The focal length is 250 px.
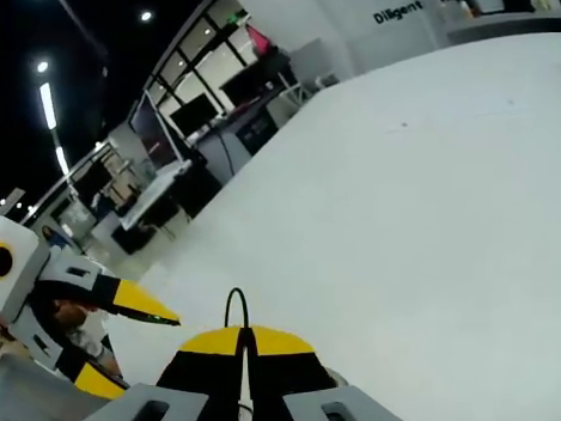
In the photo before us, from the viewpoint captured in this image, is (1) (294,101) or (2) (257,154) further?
(1) (294,101)

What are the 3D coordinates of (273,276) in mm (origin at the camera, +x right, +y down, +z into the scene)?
(-8, 83, 309)

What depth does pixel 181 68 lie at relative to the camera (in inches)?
141.70

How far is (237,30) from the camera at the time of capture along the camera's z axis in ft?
9.034

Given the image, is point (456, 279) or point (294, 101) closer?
point (456, 279)

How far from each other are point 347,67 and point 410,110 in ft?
6.158

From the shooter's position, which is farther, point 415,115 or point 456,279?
point 415,115

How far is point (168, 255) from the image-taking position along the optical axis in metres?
0.538

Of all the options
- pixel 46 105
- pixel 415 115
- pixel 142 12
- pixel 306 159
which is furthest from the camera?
pixel 142 12

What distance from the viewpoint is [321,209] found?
367mm

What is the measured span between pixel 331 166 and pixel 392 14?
88.36 inches

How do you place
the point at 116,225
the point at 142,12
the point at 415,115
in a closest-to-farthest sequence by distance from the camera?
the point at 415,115 < the point at 142,12 < the point at 116,225

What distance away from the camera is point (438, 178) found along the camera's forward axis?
0.896ft

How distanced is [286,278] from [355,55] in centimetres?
111.2

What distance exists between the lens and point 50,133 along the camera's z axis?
2.653m

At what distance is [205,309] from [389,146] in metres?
0.385

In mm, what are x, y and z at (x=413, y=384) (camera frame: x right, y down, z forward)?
(100, 123, 131)

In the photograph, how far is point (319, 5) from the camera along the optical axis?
5.437 ft

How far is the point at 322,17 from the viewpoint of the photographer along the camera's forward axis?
68.14 inches

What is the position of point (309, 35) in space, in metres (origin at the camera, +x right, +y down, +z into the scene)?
(0.315, -1.573, 1.889)

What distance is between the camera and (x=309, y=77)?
2.192 m

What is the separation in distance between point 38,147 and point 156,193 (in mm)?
4166

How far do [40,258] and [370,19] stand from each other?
2.559m
